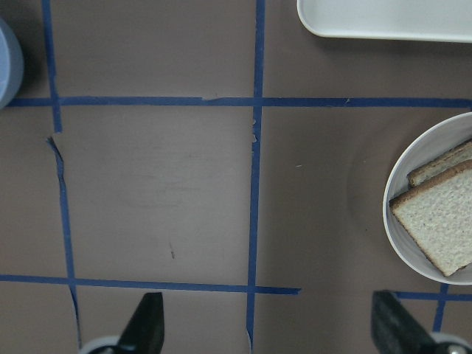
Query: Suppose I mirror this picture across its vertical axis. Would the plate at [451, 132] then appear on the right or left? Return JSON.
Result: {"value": "left"}
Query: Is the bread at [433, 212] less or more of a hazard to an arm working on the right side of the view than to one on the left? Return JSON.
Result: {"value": "more"}
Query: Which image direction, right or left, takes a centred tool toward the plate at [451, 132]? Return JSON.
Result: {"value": "right"}
